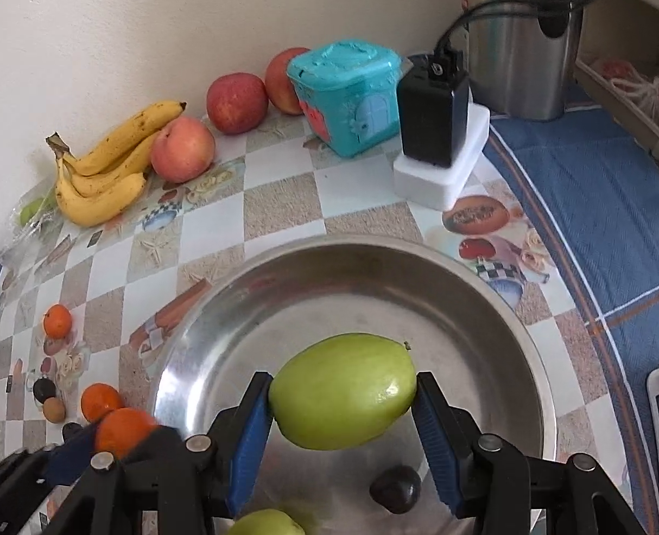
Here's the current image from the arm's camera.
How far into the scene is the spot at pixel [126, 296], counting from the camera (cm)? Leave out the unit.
26.6
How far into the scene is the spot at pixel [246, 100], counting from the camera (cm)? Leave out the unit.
31.7
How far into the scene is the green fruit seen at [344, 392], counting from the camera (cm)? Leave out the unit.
9.6
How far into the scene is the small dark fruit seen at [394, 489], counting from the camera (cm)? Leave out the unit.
13.7
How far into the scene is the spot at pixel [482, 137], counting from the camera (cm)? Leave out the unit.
24.6
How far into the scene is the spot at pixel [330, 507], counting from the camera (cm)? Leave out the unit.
15.1
